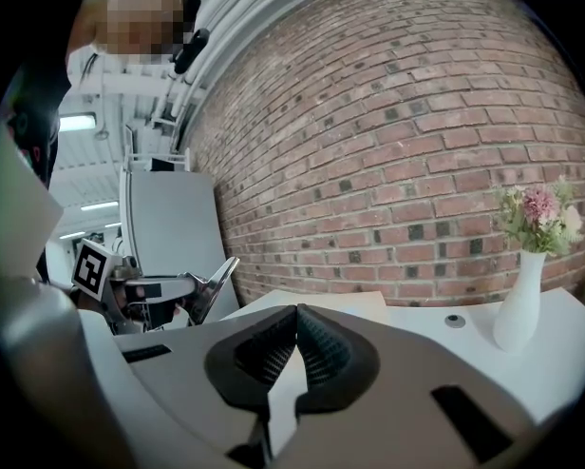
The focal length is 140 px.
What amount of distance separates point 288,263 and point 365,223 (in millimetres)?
387

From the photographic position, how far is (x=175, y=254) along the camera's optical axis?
0.68m

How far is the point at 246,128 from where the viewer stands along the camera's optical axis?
70.7cm

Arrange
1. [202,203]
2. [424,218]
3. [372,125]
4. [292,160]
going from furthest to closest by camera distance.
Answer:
[202,203]
[292,160]
[372,125]
[424,218]

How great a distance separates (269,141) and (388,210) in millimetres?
603

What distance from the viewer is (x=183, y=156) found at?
47.50 inches

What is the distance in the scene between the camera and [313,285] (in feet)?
1.95

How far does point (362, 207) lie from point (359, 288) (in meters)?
0.29

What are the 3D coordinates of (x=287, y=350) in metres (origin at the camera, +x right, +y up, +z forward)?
(-0.004, -0.085, 0.089)

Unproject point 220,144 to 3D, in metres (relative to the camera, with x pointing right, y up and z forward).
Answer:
(-0.543, 0.678, 0.908)

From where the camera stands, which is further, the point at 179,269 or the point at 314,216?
the point at 179,269

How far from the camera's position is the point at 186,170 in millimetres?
1194

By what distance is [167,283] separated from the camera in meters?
0.16

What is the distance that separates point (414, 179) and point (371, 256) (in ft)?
0.89

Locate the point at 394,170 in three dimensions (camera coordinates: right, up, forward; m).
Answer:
(0.301, 0.187, 0.347)

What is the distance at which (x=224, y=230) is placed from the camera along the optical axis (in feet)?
3.34

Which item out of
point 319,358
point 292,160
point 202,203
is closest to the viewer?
point 319,358

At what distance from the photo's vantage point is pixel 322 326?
78 millimetres

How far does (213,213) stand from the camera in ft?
2.92

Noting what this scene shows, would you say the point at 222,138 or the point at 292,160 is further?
the point at 222,138

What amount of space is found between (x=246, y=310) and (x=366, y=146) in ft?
2.55

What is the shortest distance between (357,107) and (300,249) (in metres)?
0.58

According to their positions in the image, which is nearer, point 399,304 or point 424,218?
point 424,218
